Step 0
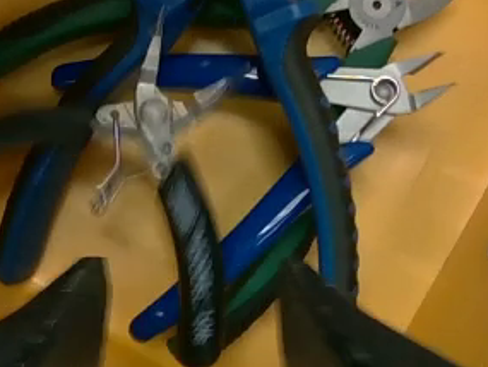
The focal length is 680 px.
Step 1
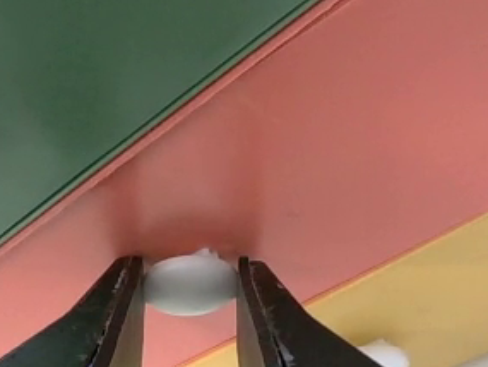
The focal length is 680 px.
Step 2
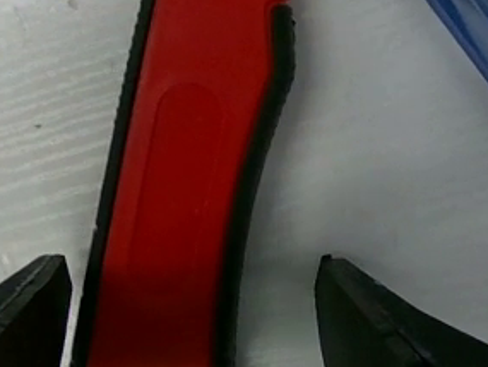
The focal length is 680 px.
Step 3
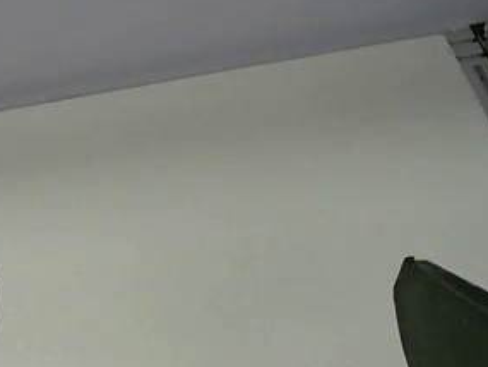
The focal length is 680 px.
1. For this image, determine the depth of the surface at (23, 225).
Close to 0.660 meters.
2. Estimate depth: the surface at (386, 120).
It's 0.695 meters away.
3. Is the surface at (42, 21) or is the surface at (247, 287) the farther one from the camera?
The surface at (42, 21) sits farther back.
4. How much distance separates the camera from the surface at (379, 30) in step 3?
I'd estimate 0.802 meters.
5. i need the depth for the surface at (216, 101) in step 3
Close to 0.754 meters.
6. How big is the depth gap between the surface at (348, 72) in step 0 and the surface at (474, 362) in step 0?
0.031 meters.
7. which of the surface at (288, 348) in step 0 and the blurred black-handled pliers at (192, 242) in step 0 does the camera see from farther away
Farther: the blurred black-handled pliers at (192, 242) in step 0
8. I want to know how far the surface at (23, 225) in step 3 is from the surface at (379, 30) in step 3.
0.460 meters
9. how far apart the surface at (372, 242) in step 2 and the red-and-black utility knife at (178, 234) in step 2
approx 0.045 meters
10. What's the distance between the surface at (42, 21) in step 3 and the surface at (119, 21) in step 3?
The distance is about 0.088 meters.
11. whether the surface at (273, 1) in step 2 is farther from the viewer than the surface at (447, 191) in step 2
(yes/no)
no
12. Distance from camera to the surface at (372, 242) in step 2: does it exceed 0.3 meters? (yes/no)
no
